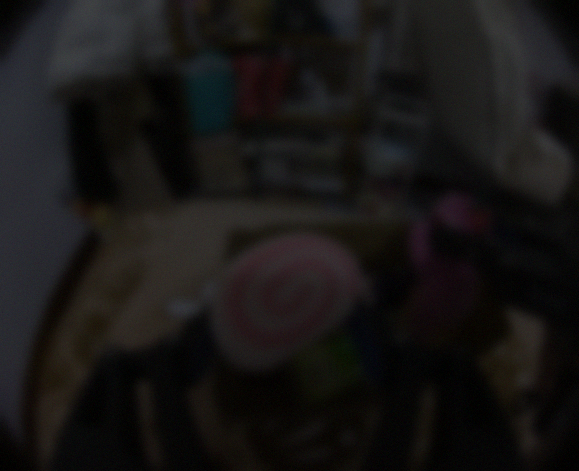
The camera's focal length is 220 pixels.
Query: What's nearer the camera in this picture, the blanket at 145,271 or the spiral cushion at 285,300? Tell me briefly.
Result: The spiral cushion is the nearer one.
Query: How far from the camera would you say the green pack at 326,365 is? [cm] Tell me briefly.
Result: It's 16.0 cm away.
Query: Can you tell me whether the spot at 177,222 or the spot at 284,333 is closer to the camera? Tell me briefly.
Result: The spot at 284,333, by the look of it.
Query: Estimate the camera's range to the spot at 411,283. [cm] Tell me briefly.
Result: Approximately 16.8 cm.
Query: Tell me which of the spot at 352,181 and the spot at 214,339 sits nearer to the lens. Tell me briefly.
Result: Closer: the spot at 214,339
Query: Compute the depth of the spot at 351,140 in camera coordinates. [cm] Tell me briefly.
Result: Approximately 83.9 cm.
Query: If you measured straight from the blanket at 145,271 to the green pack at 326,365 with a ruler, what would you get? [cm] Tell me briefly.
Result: approx 27.6 cm
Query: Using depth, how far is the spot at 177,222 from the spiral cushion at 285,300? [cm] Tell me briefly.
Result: Close to 33.8 cm.
